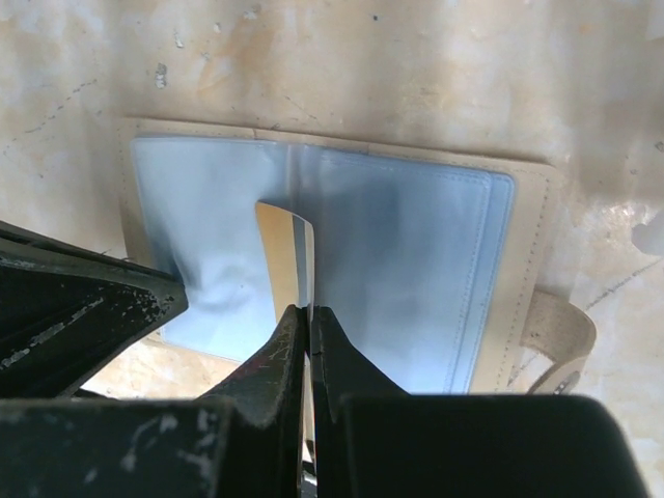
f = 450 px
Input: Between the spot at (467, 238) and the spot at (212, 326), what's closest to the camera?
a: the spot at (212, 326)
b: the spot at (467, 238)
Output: b: the spot at (467, 238)
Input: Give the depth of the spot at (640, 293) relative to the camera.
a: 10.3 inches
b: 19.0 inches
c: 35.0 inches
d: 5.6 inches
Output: d: 5.6 inches
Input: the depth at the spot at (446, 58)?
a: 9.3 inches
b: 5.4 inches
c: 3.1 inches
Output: b: 5.4 inches
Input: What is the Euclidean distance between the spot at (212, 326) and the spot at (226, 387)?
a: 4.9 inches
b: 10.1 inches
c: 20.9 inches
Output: a: 4.9 inches
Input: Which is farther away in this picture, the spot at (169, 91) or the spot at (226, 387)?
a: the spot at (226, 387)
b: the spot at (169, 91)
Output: b: the spot at (169, 91)
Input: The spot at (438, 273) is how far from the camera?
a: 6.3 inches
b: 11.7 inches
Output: a: 6.3 inches
